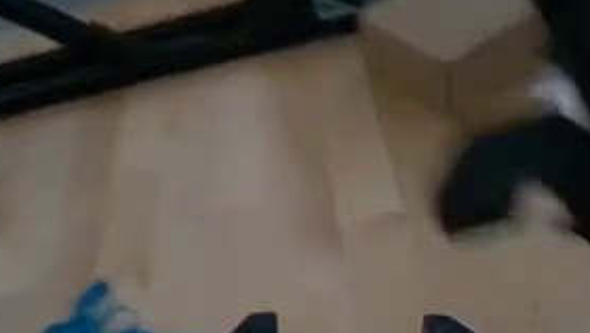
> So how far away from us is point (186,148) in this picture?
About 55.0 cm
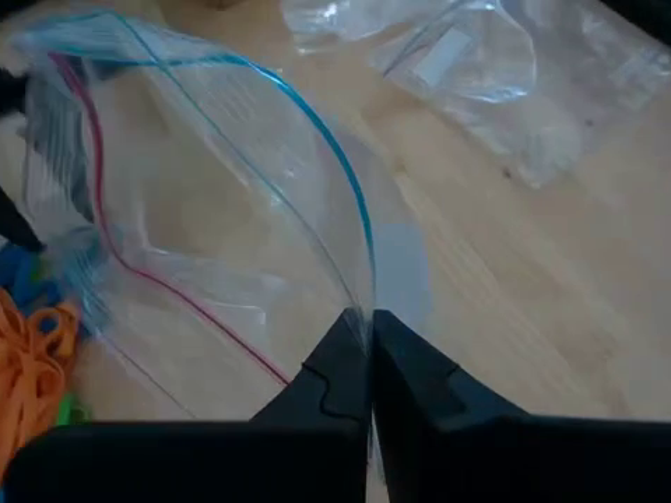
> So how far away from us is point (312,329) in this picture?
About 26.8 cm
